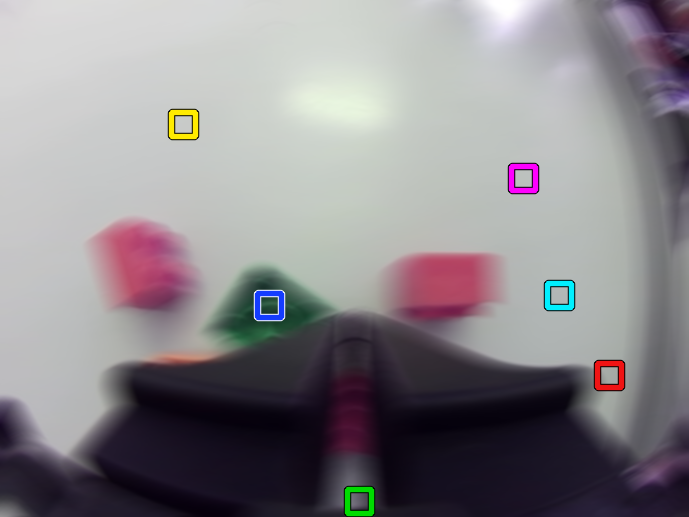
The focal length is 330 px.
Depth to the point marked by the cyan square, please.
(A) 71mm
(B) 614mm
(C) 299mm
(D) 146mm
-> D
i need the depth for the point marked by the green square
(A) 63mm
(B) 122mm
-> B
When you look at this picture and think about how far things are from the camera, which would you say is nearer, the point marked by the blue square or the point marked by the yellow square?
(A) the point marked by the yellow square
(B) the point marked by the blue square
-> B
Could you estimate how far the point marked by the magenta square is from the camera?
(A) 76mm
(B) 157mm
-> B
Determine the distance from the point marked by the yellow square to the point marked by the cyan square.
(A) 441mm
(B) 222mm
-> B
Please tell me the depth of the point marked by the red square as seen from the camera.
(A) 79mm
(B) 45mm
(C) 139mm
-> C
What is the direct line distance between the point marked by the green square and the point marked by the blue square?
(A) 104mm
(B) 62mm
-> A
